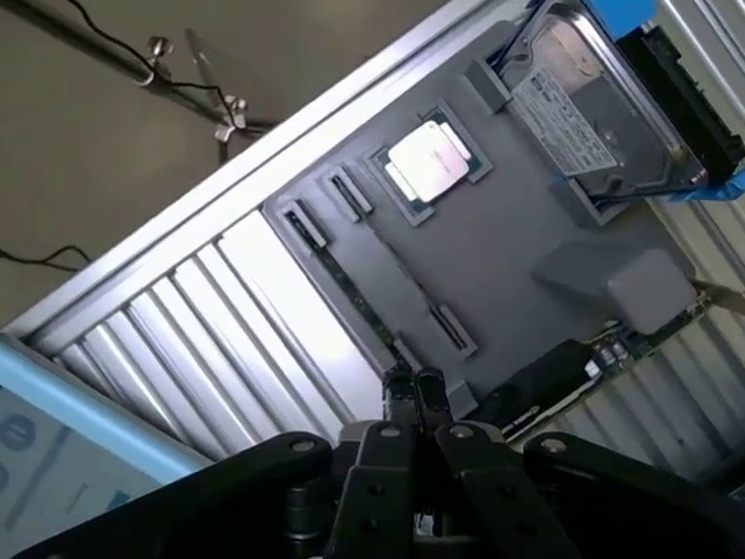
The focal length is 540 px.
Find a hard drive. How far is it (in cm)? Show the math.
Position in the image: (623, 123)
Edge pixels: (537, 9), (682, 191)
Apparent size = √((682 − 537)² + (191 − 9)²) = 233 px
True size ≈ 10.1 cm
Depth = focal length × true size / apparent size = 540 × 10.1 / 233 = 23.4 cm
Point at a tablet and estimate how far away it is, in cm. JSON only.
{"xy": [37, 453], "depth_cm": 33.1}
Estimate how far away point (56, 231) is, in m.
1.22
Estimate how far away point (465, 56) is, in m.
0.35
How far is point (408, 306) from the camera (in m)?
0.35
